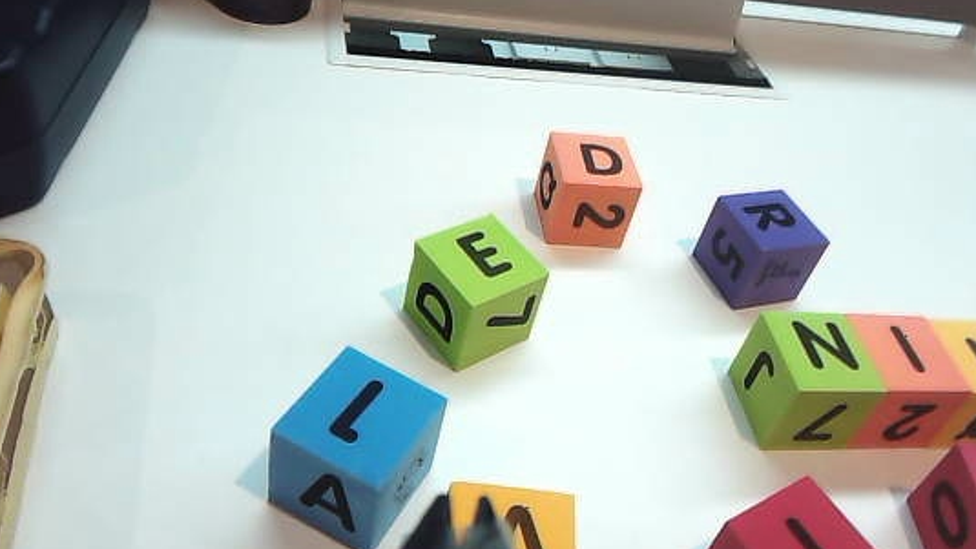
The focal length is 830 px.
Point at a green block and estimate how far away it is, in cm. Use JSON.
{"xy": [475, 281], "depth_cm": 40.3}
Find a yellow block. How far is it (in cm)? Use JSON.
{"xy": [539, 515], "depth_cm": 31.5}
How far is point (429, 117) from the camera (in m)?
0.59
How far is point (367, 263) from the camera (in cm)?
46.7
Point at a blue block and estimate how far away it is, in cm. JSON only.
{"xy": [353, 445], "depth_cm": 32.0}
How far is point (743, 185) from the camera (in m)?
0.61
